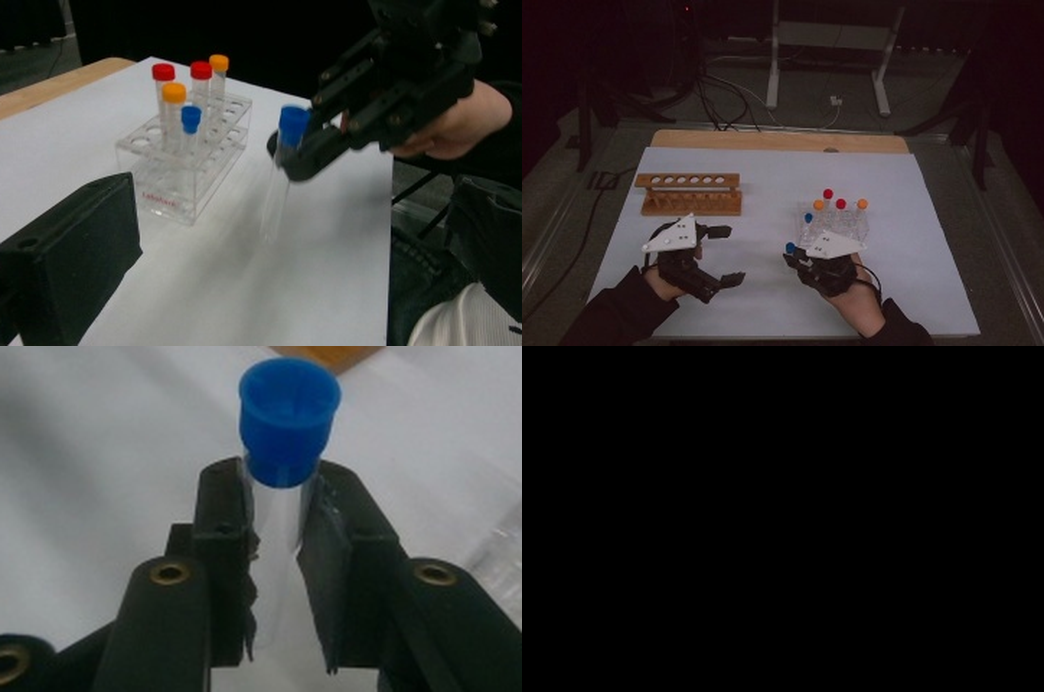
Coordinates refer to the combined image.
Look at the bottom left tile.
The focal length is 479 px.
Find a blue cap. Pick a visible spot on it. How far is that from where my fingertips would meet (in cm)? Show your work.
Where the fingertips would meet: pixel (265, 502), depth ≈ 11.2 cm
Blue cap: pixel (290, 417), depth ≈ 6.4 cm
Forward = object depth - fingertip depth = 6.4 - 11.2 = -4.8 cm
Right of the fingertips ≈ 0.0 cm
Down from the fingertips ≈ -1.4 cm
Distance = √(forward² + right² + down²) = √((-4.8)² + 0.0² + (-1.4)²) = 5.0 cm
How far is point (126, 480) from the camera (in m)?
0.270
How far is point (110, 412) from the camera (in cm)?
30.4
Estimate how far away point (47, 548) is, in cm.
24.3
